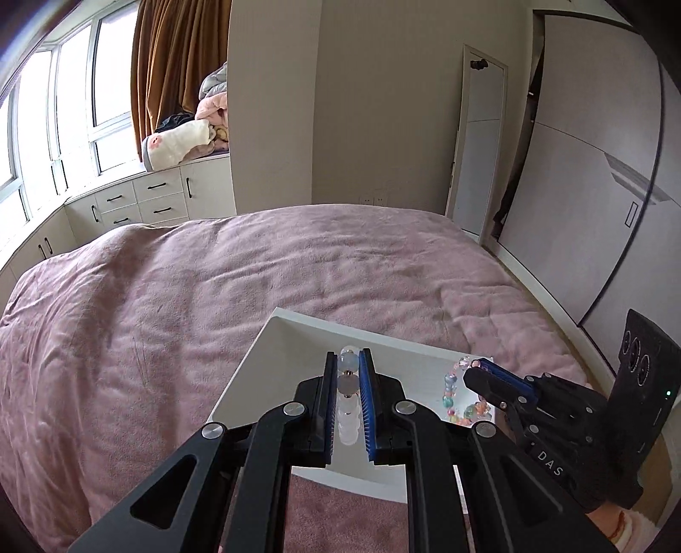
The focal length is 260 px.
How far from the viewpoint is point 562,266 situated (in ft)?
3.915

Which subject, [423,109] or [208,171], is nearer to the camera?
[423,109]

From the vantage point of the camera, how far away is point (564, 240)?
3.744 ft

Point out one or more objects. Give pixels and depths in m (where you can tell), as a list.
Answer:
- wardrobe (596, 192)
- white bead bracelet (346, 383)
- pink bedspread (170, 319): 0.400 m
- white box (277, 374): 0.351 m

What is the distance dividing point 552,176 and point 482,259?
1249 mm

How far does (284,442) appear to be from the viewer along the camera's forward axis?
0.065 meters

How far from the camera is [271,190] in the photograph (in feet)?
3.758

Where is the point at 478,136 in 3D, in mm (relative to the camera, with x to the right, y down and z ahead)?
(910, -1058, 1361)

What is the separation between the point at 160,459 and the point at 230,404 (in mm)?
154

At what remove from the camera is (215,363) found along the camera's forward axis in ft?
1.173

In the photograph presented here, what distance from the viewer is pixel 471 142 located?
1.402 metres

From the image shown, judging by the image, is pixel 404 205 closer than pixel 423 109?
No

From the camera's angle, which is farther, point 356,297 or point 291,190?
point 291,190

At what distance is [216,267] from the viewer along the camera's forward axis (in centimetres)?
52.4

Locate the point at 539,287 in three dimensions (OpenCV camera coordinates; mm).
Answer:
(1329, -39, 1415)

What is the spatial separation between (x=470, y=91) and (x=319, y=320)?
167.2 centimetres

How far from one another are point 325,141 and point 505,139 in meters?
1.192

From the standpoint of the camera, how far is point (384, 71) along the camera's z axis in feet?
2.953
